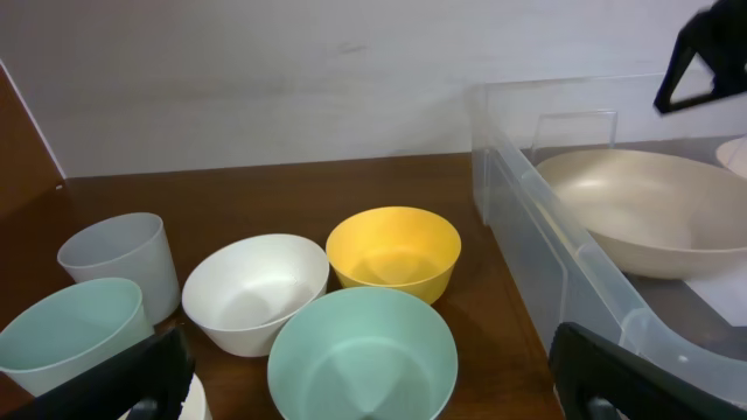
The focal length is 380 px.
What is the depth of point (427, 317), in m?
0.27
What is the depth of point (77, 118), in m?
0.59
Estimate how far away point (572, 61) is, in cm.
54.7
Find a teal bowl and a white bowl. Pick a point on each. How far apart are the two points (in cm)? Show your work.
Teal bowl: pixel (362, 366), depth ≈ 28.0 cm
White bowl: pixel (260, 279), depth ≈ 36.5 cm
Offset in the image plane ≈ 11.2 cm
Depth offset = 36.5 - 28.0 = 8.5 cm
Total distance = √(offset in the image plane² + depth offset²) = √(11.2² + 8.5²) = 14.1 cm
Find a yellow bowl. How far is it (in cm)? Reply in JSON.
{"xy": [395, 245], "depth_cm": 39.8}
